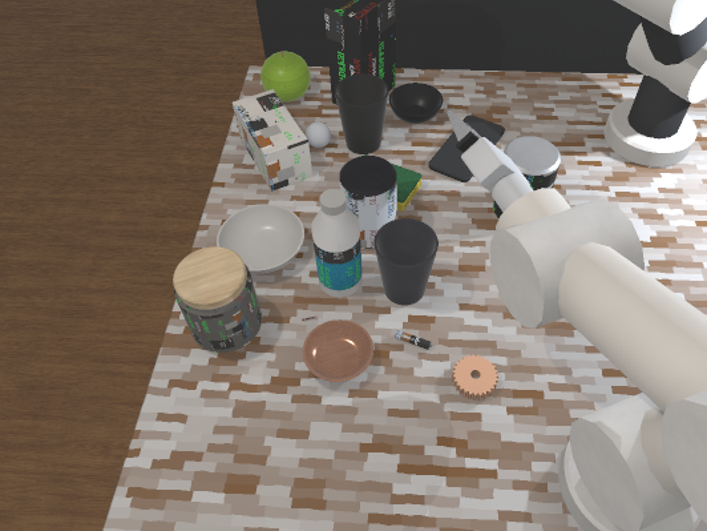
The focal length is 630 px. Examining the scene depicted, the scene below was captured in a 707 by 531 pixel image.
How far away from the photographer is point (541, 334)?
2.517ft

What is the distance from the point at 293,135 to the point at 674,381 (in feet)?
2.016

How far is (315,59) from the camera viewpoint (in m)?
1.292

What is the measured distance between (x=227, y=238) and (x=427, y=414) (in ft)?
1.186

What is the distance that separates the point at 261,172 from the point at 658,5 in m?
0.570

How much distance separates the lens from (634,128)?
0.938 metres

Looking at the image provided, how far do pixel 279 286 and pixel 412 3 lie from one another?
0.662 metres

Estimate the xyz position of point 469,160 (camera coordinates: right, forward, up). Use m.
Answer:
(0.131, 0.699, 0.118)

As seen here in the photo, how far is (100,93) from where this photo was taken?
2.549 m

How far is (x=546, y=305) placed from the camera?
1.932 ft

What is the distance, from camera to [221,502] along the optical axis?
0.660m

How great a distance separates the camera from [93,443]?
1.636 metres

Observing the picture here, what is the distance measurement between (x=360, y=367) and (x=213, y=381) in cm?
17.6

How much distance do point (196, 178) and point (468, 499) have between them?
5.900ft

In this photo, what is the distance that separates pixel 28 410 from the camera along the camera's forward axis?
1702 millimetres

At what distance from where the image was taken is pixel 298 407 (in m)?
0.722

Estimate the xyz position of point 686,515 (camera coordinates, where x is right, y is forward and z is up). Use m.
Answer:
(0.322, 0.597, -0.241)

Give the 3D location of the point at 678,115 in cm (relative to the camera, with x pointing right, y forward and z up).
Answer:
(47.1, 89.2, 21.8)
